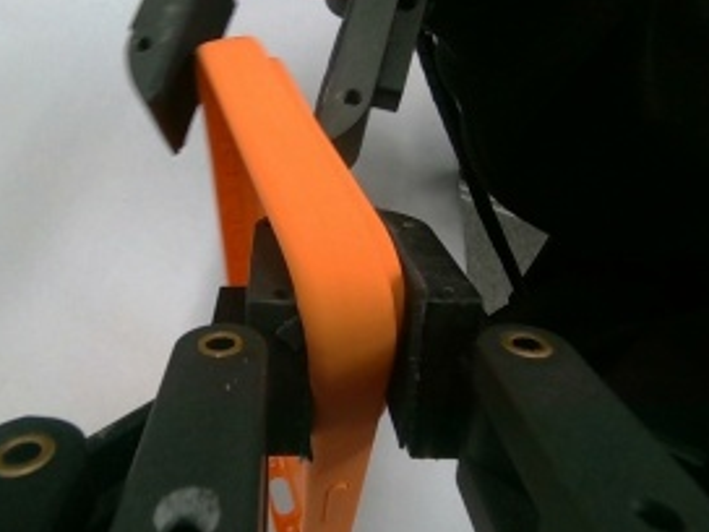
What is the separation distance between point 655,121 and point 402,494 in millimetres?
194

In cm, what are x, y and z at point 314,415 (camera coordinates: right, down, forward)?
(-0.7, 2.3, 8.8)

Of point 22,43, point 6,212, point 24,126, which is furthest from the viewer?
point 22,43

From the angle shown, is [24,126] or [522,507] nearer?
[522,507]

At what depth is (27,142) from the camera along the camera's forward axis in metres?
0.260

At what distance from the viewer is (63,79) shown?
0.292 metres

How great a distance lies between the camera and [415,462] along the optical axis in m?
0.254

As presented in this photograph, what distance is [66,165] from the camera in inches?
10.31

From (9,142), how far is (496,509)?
0.277 meters

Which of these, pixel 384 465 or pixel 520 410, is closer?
pixel 520 410

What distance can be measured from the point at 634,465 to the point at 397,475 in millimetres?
201

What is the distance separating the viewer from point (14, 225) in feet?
0.768

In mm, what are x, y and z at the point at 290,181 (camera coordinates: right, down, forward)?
(-10, -13, 89)

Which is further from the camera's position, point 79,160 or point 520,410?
point 79,160

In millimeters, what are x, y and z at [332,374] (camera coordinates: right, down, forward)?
(-4, 16, 83)

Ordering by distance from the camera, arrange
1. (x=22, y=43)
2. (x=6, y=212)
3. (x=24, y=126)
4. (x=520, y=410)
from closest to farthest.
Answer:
(x=520, y=410) → (x=6, y=212) → (x=24, y=126) → (x=22, y=43)

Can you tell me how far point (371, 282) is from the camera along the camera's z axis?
8.2 cm

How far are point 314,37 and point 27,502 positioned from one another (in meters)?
0.397

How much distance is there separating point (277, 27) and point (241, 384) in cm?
37.5

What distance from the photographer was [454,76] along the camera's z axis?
0.854 feet

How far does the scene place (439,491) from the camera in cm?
25.2

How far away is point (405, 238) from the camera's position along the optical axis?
0.099 metres

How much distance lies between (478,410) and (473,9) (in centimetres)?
20.6
